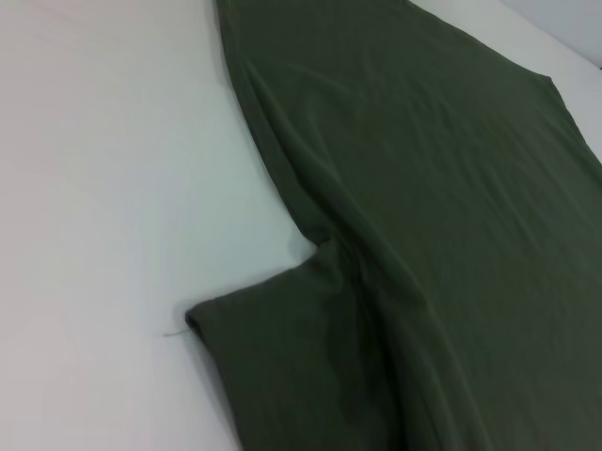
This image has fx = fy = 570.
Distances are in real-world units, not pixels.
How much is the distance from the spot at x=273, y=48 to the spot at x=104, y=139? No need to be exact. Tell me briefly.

Roughly 7 inches in a straight line.

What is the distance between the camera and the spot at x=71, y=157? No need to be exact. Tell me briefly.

Roughly 9 inches from the viewpoint.

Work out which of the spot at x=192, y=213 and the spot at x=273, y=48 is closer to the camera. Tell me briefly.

The spot at x=192, y=213 is closest.

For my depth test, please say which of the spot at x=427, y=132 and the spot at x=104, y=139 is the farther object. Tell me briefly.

I'd go with the spot at x=427, y=132.

